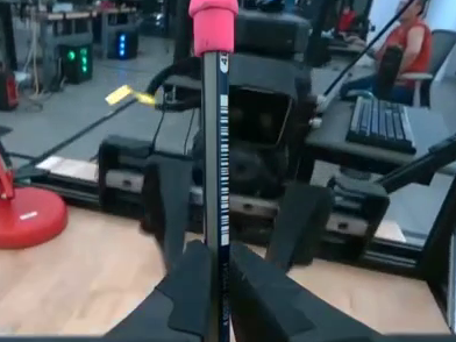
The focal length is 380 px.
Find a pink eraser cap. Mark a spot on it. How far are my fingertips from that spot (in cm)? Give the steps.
Where the fingertips would meet: at (220, 261), depth ≈ 11.0 cm
Pink eraser cap: at (214, 9), depth ≈ 9.8 cm
Forward = object depth − fingertip depth = 9.8 − 11.0 = -1.2 cm
Right of the fingertips ≈ -0.2 cm
Down from the fingertips ≈ -6.7 cm
Distance = √(forward² + right² + down²) = √((-1.2)² + (-0.2)² + (-6.7)²) = 6.8 cm
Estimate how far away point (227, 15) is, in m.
0.099
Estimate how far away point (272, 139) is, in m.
0.242
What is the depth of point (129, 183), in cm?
26.2
